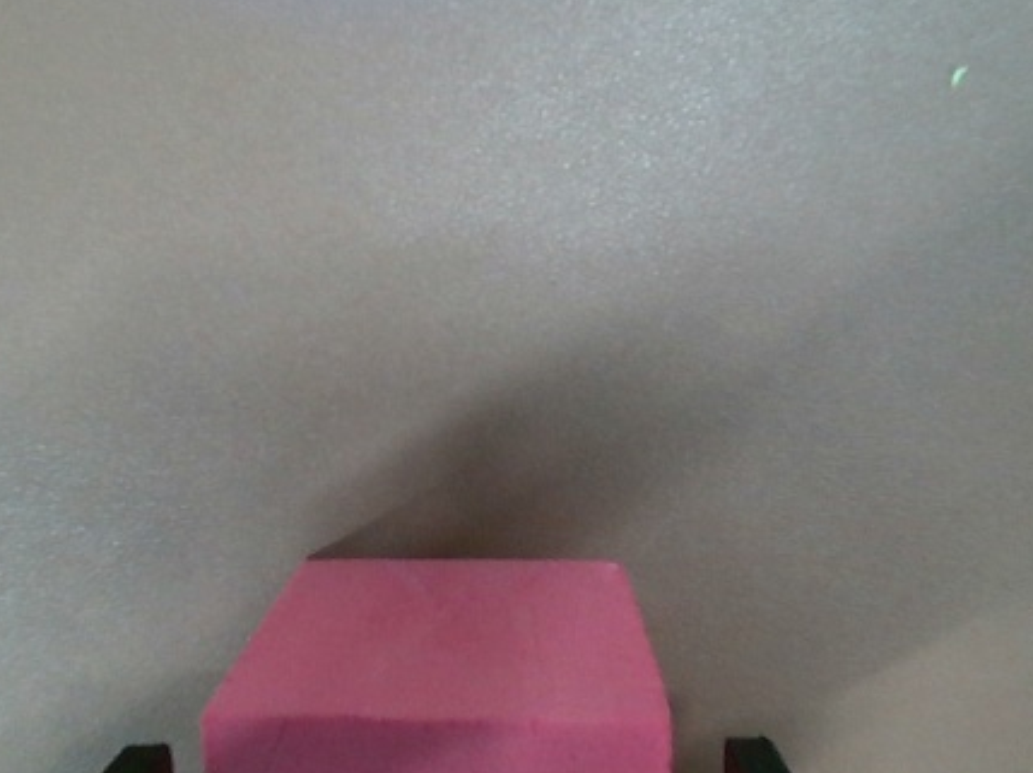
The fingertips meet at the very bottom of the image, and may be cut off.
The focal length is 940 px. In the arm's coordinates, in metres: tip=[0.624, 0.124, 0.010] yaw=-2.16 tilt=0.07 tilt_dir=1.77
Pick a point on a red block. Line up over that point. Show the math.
Red block: pixel (434, 759)
Where the gripper would land: (452, 752)
Gap right in the image ≈ 0.003 m
Gap up in the image ≈ 0.024 m
Image right, in the arm's axes = (cos(yaw), sin(yaw)) = (cos(-2.16), sin(-2.16)) = (-0.556, -0.831)
Image up, in the arm's axes = (-sin(yaw), cos(yaw)) = (0.831, -0.556)
Move = gap right · image right + gap up · image up = 0.003 · (-0.556, -0.831) + 0.024 · (0.831, -0.556) = (0.018, -0.016) m
Target = tip + move = (0.624, 0.124) + (0.018, -0.016) = (0.642, 0.108) m
Distance to move = √(0.018² + (-0.016)²) = 0.024 m
Lined up before the move (within 0.02 m)? 0.024 ≥ 0.02, so no
